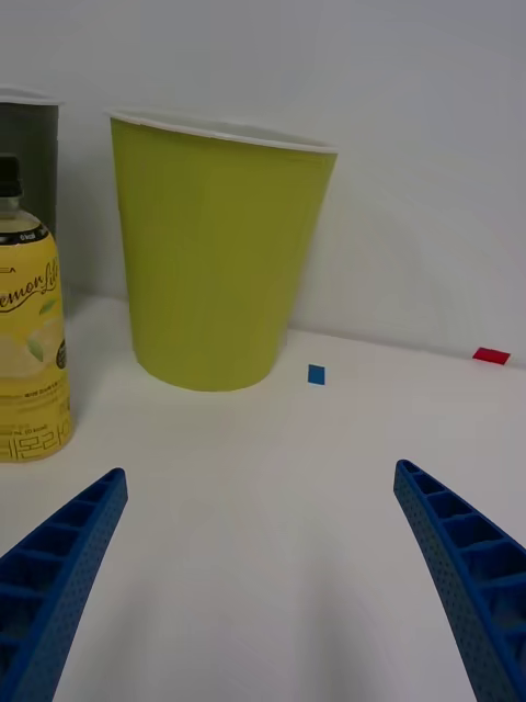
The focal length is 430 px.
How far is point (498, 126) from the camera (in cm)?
44.6
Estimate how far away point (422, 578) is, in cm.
28.4
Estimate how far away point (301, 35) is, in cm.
42.0
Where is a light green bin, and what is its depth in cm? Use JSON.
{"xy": [216, 245], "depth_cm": 34.3}
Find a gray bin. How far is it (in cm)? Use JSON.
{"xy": [26, 125], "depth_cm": 32.6}
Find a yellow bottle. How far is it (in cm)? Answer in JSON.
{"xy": [33, 376], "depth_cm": 28.1}
